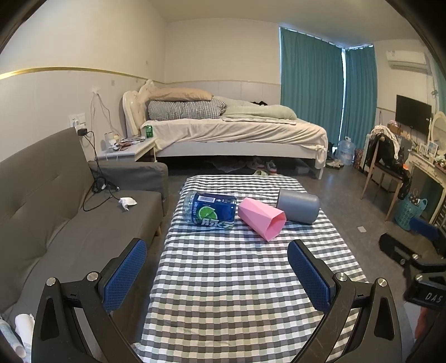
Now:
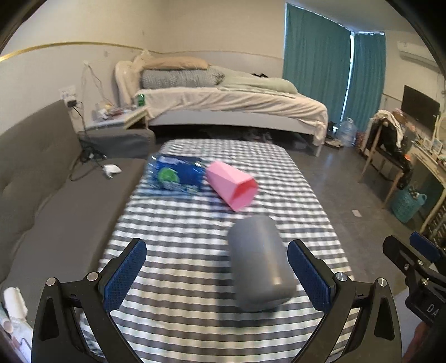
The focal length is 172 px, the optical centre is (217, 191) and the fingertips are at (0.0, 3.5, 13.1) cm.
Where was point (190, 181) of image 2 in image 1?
[227, 217]
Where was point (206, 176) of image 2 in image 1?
[238, 211]
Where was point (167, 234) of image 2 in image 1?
[214, 266]
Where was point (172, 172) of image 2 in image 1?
[210, 210]
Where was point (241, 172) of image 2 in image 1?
[271, 207]
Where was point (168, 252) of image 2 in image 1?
[218, 281]
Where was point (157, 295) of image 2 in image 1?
[215, 319]
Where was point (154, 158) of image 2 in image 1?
[190, 196]
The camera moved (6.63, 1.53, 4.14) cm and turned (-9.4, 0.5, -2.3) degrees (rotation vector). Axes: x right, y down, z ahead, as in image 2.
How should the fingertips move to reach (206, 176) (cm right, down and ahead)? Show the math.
Same point in image 1: (238, 211)
Lens distortion: small
Without the rotation = (238, 211) rotated by (9.4, -0.5, 2.3) degrees = (236, 183)
Parallax in x = 236 − 206 = 30 px
Pixels from centre = 236 − 217 = 19 px
Depth = (focal length × move right − pixels from centre × move ahead) / parallax = (172 × 6.63 − 19 × 4.14) / 30 = (1140.36 − 78.66) / 30 = 1061.7 / 30 = 35.4 cm
Right of the camera ≈ -2.1 cm
Down from the camera ≈ -3.0 cm
From the fingertips = (right, down, depth) − fingertips = (-2.1, -3.0, 35.4) − (0.0, 3.5, 13.1) = (-2.1, -6.5, 22.3) cm
Would the fingertips close on that exact spot? no
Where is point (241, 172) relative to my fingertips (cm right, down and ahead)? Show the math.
Same point in image 1: (271, 207)
Lens distortion: too large to triangulate
Depth ≈ 30.0 cm
Right of the camera = (x − centre x) × depth / focal length = (241 − 217) × 30.0 / 172 = 4.2 cm
Down from the camera = (y − centre y) × depth / focal length = (172 − 191) × 30.0 / 172 = -3.3 cm
From the fingertips = (right, down, depth) − fingertips = (4.2, -3.3, 30.0) − (0.0, 3.5, 13.1) = (4.2, -6.8, 16.9) cm
Would the fingertips close on that exact spot? no
